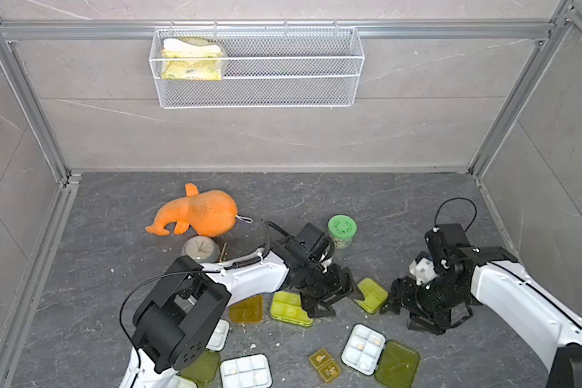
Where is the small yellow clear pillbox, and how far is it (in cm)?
(321, 359), 87.4 cm
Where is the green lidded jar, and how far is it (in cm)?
(341, 229), 104.0 cm
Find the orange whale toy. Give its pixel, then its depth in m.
(211, 213), 1.037 m
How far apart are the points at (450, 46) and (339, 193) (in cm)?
43.7
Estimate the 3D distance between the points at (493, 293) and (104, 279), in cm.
79.4
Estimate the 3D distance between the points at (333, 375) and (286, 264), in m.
0.29
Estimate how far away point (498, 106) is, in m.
1.11
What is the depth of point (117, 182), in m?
1.22
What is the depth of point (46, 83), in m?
1.05
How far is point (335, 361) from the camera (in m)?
0.88
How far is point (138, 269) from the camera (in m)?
1.03
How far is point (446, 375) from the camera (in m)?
0.87
